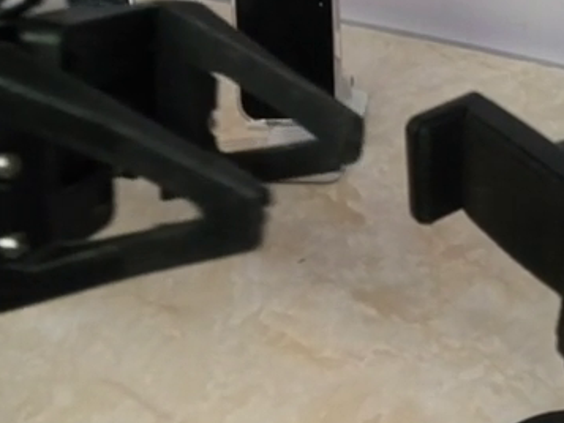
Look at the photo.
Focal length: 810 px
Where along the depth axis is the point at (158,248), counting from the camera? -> 7.4 inches.
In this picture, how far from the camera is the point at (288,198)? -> 22.0 inches.
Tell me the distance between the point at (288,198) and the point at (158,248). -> 14.7 inches.
